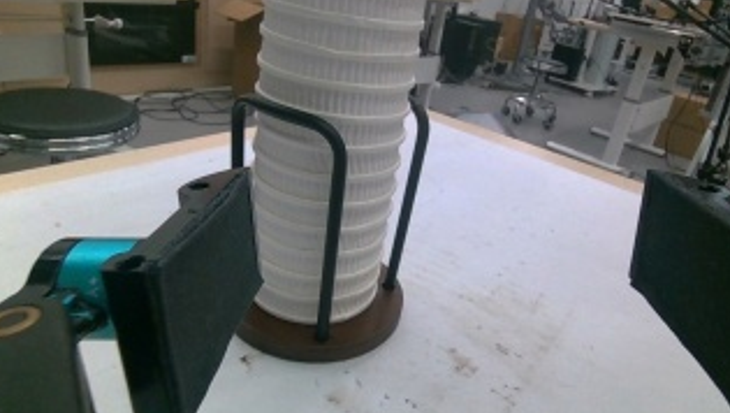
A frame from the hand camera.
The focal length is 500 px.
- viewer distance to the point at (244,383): 25.0 cm
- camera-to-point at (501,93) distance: 381.4 cm
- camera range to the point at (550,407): 26.0 cm
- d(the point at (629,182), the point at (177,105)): 239.5 cm
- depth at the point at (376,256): 28.5 cm
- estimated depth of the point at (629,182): 60.9 cm
